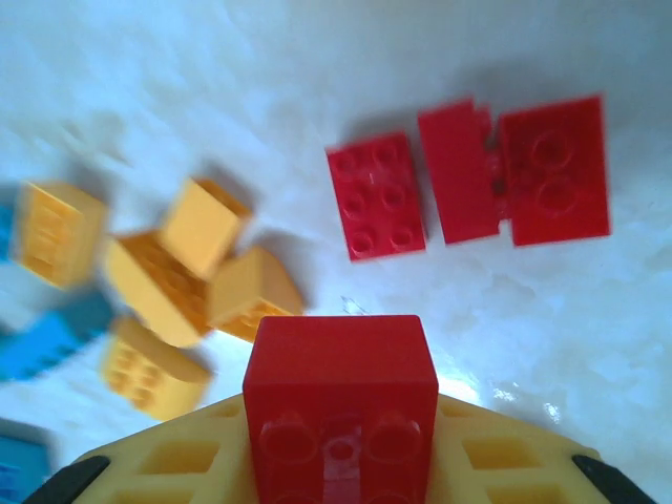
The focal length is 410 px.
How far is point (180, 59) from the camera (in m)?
0.193
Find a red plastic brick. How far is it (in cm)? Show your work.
Position in the image: (341, 389)
Edges: (246, 410), (435, 410)
Size in the image = 435 - 246 = 189 px
Real size ~ 3.1 cm
Depth = focal length * real size / size in the image = 410 * 3.1 / 189 = 6.7 cm
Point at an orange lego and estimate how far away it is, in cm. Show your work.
Position in the image: (200, 231)
Edges: (181, 262), (223, 189)
Size in the image = sqrt((223 - 181)**2 + (262 - 189)**2) = 84 px
Real size ~ 4.1 cm
Depth = focal length * real size / size in the image = 410 * 4.1 / 84 = 20.0 cm
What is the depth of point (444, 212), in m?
0.146
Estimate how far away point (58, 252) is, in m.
0.213
